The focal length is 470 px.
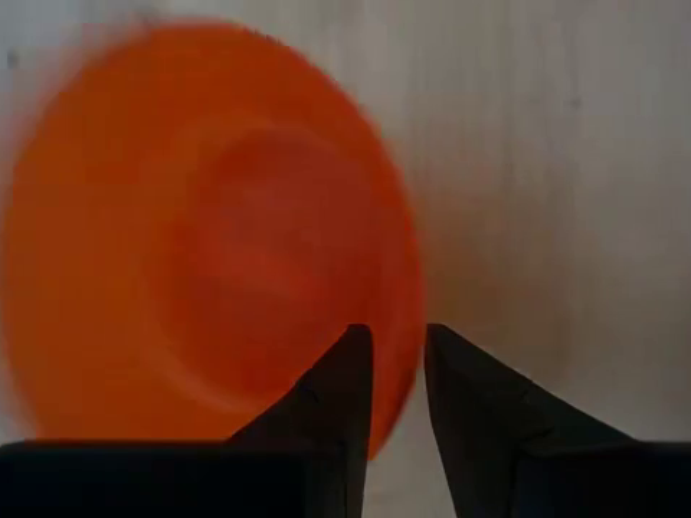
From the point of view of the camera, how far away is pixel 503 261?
12.8 centimetres

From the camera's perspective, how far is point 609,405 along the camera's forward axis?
4.70 inches

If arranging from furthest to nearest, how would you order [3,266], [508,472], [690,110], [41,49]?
1. [41,49]
2. [3,266]
3. [690,110]
4. [508,472]

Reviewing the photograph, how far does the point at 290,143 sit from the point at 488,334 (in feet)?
0.26

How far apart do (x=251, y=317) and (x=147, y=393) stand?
0.125 ft

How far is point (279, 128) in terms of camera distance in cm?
14.0

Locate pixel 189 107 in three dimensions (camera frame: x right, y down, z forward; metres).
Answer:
(-0.046, -0.045, 0.140)

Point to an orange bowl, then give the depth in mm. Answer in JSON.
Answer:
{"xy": [208, 230], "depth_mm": 153}

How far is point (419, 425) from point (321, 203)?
73 mm

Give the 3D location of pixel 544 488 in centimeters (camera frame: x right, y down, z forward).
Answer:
(2.3, 2.6, 5.2)

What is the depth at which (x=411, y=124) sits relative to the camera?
135mm

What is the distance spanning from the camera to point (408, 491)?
5.62 inches

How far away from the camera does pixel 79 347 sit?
140mm

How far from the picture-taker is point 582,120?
118 millimetres

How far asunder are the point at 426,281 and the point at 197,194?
78 mm

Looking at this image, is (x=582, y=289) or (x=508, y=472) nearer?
(x=508, y=472)

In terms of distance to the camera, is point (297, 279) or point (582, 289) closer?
point (582, 289)

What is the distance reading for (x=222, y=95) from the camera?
0.14 metres
